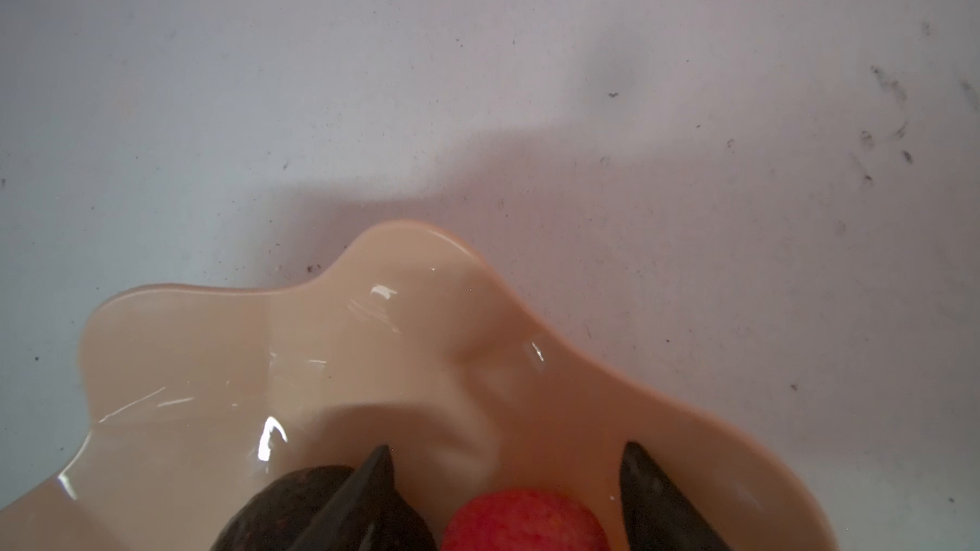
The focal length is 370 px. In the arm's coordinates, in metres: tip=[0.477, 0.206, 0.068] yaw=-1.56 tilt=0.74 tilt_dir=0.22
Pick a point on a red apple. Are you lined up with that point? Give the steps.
Red apple: pixel (519, 536)
Where the gripper would land if it went straight down: (510, 444)
Gap right in the picture ≈ 0.006 m
Gap up in the picture ≈ -0.013 m
Picture right, in the arm's axes = (cos(yaw), sin(yaw)) = (cos(-1.56), sin(-1.56)) = (0.011, -1.000)
Picture up, in the arm's axes = (-sin(yaw), cos(yaw)) = (1.000, 0.011)
Move = gap right * picture right + gap up * picture up = 0.006 * (0.011, -1.000) + (-0.013) * (1.000, 0.011) = (-0.013, -0.006) m
Goal = tip + move = (0.477, 0.206) + (-0.013, -0.006) = (0.464, 0.200) m
Distance to move = sqrt((-0.013)^2 + (-0.006)^2) = 0.014 m
Lined up (within 0.02 m)? 0.014 < 0.02, so yes
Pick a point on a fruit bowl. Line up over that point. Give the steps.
Fruit bowl: pixel (237, 387)
Where the gripper would land if it went straight down: (510, 444)
Gap right in the picture ≈ -0.096 m
Gap up in the picture ≈ 0.015 m
Picture right, in the arm's axes = (cos(yaw), sin(yaw)) = (cos(-1.56), sin(-1.56)) = (0.011, -1.000)
Picture up, in the arm's axes = (-sin(yaw), cos(yaw)) = (1.000, 0.011)
Move = gap right * picture right + gap up * picture up = -0.096 * (0.011, -1.000) + 0.015 * (1.000, 0.011) = (0.014, 0.096) m
Goal = tip + move = (0.477, 0.206) + (0.014, 0.096) = (0.491, 0.302) m
Distance to move = sqrt(0.014^2 + 0.096^2) = 0.097 m
Lined up already (within 0.02 m)? 0.097 >= 0.02, so no
